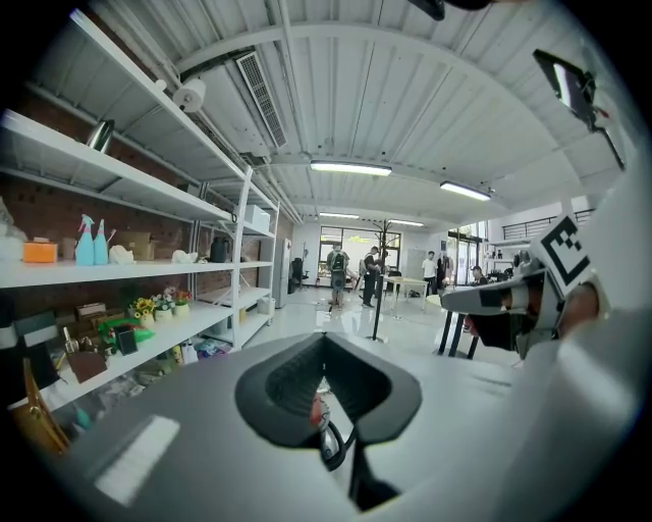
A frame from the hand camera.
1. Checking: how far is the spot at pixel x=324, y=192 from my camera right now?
385.3 centimeters
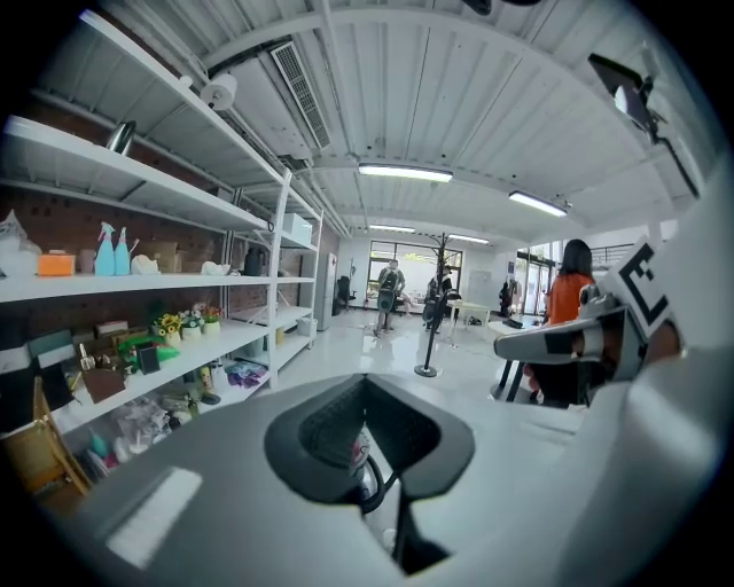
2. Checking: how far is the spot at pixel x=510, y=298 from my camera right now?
504.2 centimeters
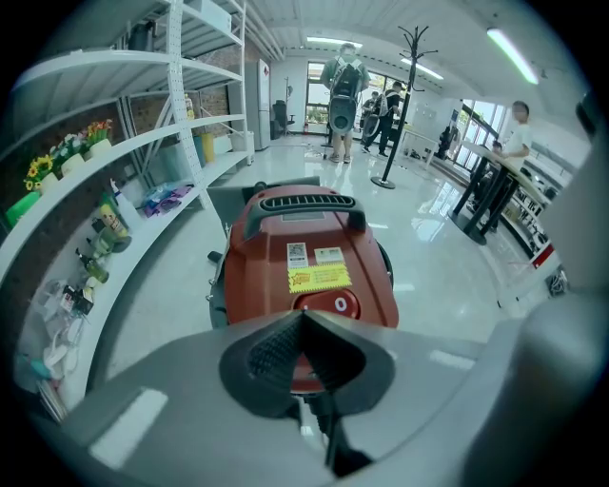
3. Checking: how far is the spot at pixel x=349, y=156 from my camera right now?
195.9 centimeters
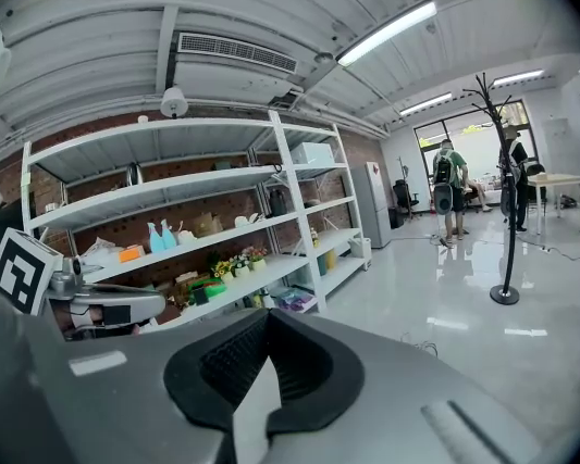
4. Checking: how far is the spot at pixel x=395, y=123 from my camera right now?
414.6 centimeters
